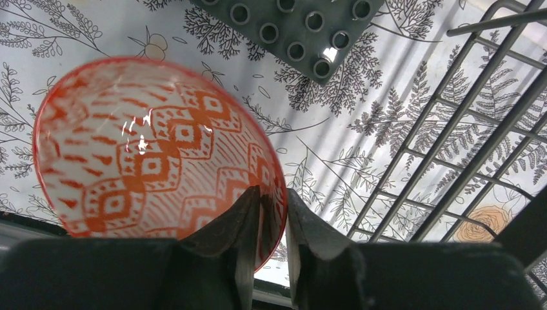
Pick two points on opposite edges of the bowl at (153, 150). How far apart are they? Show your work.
Real span: about 13.4 cm
Opposite edges: (33, 134), (283, 177)
Span in the image = sqrt((283 - 33)^2 + (177 - 134)^2) = 254 px
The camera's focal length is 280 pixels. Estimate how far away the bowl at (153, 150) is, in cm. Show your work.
Depth = focal length * real span / span in the image = 280 * 13.4 / 254 = 14.8 cm
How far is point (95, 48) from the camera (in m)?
0.149
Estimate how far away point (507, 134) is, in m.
0.173
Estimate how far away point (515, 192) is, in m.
0.192
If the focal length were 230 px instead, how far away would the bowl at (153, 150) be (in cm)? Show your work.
Depth = focal length * real span / span in the image = 230 * 13.4 / 254 = 12.1 cm
